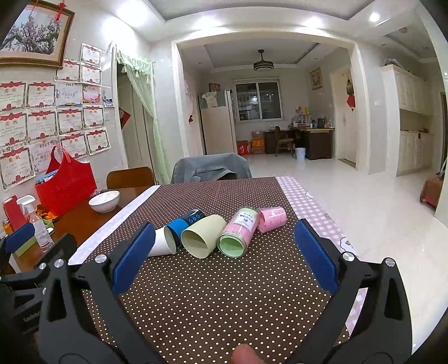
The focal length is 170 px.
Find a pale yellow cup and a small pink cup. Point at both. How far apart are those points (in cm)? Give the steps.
Pale yellow cup: at (202, 236), depth ~ 33.9 cm
Small pink cup: at (271, 218), depth ~ 40.8 cm
Offset in the image plane ~ 16.4 cm
Depth offset = 40.8 - 33.9 = 6.9 cm
Distance = sqrt(offset in the image plane**2 + depth offset**2) = sqrt(16.4**2 + 6.9**2) = 17.8 cm
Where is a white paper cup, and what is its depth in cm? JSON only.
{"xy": [159, 245], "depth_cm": 34.8}
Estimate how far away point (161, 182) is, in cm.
257.5
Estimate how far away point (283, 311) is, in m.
0.203
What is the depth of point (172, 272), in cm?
32.1
